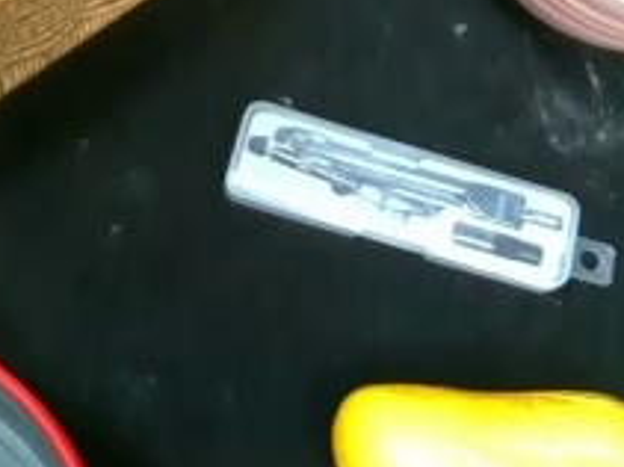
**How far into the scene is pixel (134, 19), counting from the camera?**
0.349 metres

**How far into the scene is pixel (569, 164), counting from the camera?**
0.370 metres

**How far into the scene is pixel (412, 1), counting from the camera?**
0.376 metres

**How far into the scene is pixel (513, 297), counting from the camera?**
0.350 metres

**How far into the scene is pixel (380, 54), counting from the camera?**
0.366 metres

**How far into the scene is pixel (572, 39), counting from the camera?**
0.386 metres

